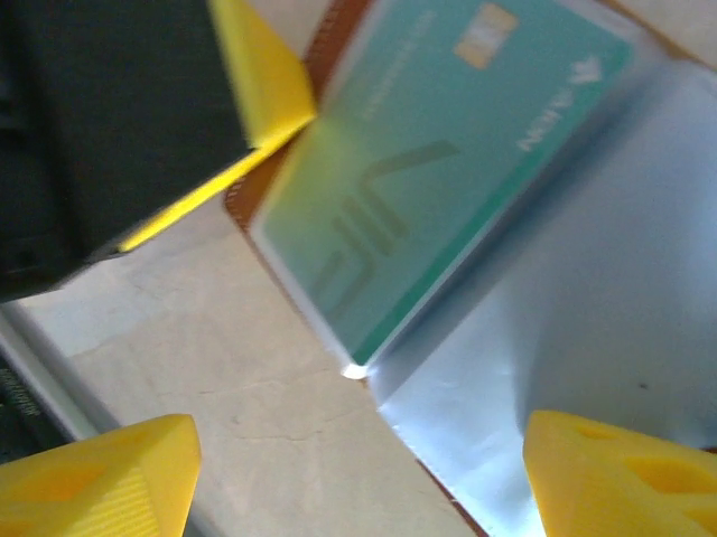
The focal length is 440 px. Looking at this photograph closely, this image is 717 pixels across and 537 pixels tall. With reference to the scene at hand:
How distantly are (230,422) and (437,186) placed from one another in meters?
0.12

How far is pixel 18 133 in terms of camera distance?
0.240ft

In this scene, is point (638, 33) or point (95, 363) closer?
point (638, 33)

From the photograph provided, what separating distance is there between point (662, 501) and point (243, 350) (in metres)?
0.13

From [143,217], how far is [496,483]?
0.09 m

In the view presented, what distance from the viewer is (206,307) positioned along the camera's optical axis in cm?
16.5

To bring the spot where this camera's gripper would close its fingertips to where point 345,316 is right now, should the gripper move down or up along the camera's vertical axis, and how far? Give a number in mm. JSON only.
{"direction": "up", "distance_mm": 24}

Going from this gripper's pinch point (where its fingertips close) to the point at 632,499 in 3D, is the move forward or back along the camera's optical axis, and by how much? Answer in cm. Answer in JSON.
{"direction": "back", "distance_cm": 3.4}

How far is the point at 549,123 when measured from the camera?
8.2 cm

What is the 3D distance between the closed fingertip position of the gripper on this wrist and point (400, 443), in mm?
38

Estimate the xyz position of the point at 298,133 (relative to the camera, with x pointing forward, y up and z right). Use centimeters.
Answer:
(11.8, 3.7, -1.5)

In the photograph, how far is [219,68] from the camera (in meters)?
0.08

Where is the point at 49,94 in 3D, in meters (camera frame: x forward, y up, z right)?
(0.070, 0.028, -0.049)

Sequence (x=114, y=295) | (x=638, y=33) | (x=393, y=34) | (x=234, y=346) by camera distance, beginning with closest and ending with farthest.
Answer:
(x=638, y=33)
(x=393, y=34)
(x=234, y=346)
(x=114, y=295)

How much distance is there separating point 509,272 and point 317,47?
0.252ft

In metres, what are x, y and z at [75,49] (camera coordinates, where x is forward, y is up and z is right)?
(0.071, 0.036, -0.045)

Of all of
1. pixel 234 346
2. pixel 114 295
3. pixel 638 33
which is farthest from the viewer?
pixel 114 295

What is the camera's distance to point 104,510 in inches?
2.44

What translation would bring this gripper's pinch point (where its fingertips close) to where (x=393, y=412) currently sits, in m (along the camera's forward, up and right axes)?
(0.013, 0.001, 0.008)

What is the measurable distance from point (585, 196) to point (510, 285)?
2.2 centimetres

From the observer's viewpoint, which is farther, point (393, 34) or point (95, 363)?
point (95, 363)

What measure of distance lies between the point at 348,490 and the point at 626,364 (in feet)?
0.30

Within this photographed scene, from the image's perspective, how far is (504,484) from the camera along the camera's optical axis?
0.10 metres

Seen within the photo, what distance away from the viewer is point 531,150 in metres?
0.08

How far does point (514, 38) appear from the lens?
85 millimetres

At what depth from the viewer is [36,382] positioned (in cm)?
26.1

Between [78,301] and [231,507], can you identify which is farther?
[78,301]
